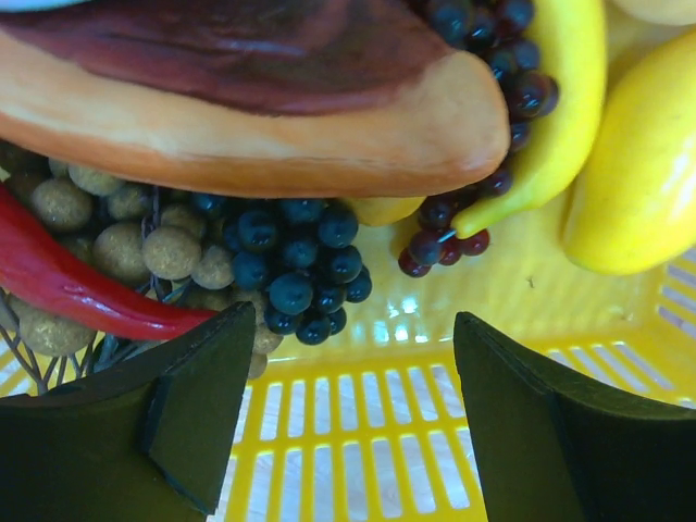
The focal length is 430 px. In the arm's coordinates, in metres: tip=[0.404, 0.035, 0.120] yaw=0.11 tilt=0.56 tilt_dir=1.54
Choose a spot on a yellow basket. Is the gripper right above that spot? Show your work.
Yellow basket: pixel (353, 429)
Spot straight below the gripper: (346, 276)
Gap right in the image ≈ 0.005 m
Gap up in the image ≈ -0.087 m
Image right, in the arm's axes = (cos(yaw), sin(yaw)) = (cos(0.11), sin(0.11)) = (0.994, 0.110)
Image up, in the arm's axes = (-sin(yaw), cos(yaw)) = (-0.110, 0.994)
Move = gap right · image right + gap up · image up = 0.005 · (0.994, 0.110) + (-0.087) · (-0.110, 0.994) = (0.015, -0.086) m
New position = tip + move = (0.404, 0.035) + (0.015, -0.086) = (0.419, -0.051) m
Distance to move = √(0.015² + (-0.086)²) = 0.087 m
Lined up (within 0.02 m)? 0.087 ≥ 0.02, so no
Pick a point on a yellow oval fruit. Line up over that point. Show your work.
Yellow oval fruit: pixel (632, 220)
Spot straight below the gripper: (346, 276)
Gap right in the image ≈ 0.135 m
Gap up in the image ≈ 0.025 m
Image right, in the arm's axes = (cos(yaw), sin(yaw)) = (cos(0.11), sin(0.11)) = (0.994, 0.110)
Image up, in the arm's axes = (-sin(yaw), cos(yaw)) = (-0.110, 0.994)
Move = gap right · image right + gap up · image up = 0.135 · (0.994, 0.110) + 0.025 · (-0.110, 0.994) = (0.131, 0.040) m
New position = tip + move = (0.404, 0.035) + (0.131, 0.040) = (0.535, 0.075) m
Distance to move = √(0.131² + 0.040²) = 0.137 m
Lined up to begin with (within 0.02 m)? 0.137 ≥ 0.02, so no
